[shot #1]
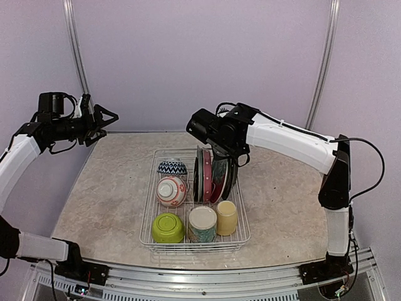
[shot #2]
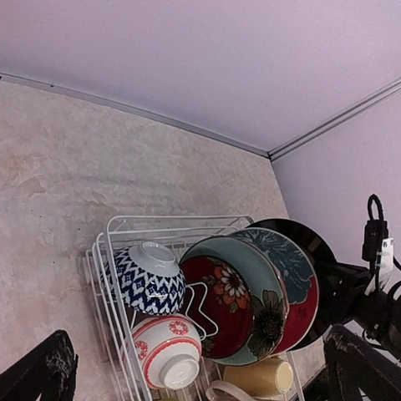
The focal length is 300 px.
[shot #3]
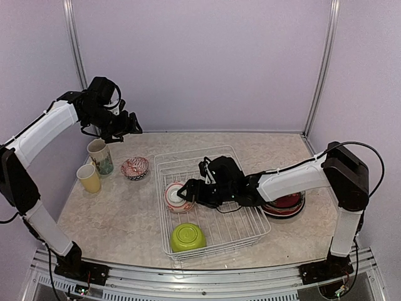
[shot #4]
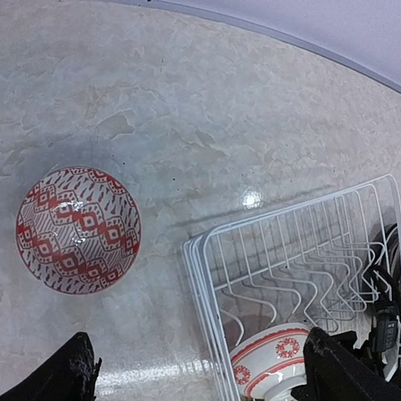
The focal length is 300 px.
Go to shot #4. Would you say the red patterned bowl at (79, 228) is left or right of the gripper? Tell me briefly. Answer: Left, that's it.
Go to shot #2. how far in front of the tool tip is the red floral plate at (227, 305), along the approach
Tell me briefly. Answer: Around 23.0 centimeters forward.
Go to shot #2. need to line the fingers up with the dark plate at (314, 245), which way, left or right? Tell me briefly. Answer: The dark plate at (314, 245)? right.
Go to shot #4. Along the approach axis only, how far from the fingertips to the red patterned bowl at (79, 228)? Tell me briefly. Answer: Roughly 15.5 centimeters.
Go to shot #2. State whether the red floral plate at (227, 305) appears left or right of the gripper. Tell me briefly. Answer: Looks like right.
